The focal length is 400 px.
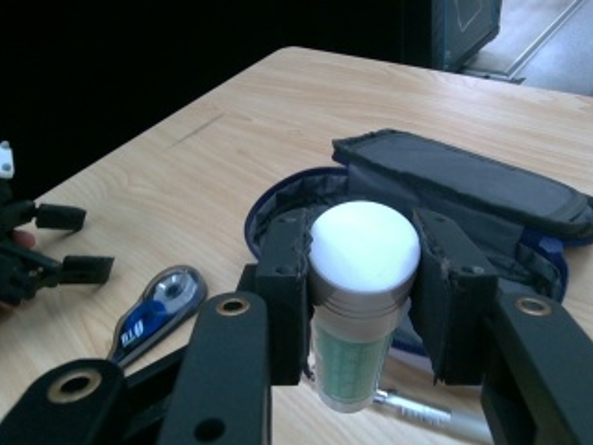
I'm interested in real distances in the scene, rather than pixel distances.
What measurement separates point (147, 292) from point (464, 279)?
29.7 centimetres

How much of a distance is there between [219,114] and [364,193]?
286 mm

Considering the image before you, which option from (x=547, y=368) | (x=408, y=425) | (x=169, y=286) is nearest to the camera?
(x=547, y=368)

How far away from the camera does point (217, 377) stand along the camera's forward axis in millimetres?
56

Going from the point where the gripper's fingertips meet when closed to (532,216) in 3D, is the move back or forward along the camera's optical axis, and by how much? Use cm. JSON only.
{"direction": "forward", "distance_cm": 13.1}

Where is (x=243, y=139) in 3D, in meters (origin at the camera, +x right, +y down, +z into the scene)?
(-0.062, -0.098, 0.485)

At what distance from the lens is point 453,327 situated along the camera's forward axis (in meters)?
0.074

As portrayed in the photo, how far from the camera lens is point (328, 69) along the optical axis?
57.2 centimetres

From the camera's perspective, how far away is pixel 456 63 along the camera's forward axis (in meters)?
1.671

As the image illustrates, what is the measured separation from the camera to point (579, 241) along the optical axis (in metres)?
0.239

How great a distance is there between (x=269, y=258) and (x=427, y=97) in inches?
17.44

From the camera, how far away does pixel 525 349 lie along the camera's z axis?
0.058m

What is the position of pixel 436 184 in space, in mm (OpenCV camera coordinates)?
(101, -27, 284)

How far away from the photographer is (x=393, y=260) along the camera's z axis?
0.087 metres

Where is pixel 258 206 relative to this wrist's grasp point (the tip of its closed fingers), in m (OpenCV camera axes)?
(-0.047, -0.019, 0.208)

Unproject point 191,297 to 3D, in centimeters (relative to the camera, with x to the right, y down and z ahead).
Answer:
(-7.9, 5.7, 31.5)

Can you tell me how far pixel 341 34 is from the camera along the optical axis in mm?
1228

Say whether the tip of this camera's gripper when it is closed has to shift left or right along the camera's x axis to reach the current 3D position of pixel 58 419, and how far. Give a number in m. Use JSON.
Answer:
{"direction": "left", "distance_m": 0.047}

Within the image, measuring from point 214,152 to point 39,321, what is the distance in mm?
238

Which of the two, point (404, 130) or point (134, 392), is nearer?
point (134, 392)

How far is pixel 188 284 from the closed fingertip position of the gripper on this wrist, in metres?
0.236

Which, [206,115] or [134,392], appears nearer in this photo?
[134,392]

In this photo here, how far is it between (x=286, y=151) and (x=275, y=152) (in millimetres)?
12

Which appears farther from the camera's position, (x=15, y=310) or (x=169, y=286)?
(x=15, y=310)

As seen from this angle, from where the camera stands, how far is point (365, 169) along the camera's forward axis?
0.330m

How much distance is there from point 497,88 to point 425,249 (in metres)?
0.445

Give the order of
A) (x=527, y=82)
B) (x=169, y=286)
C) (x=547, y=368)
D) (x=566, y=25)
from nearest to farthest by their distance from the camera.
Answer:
1. (x=547, y=368)
2. (x=169, y=286)
3. (x=527, y=82)
4. (x=566, y=25)
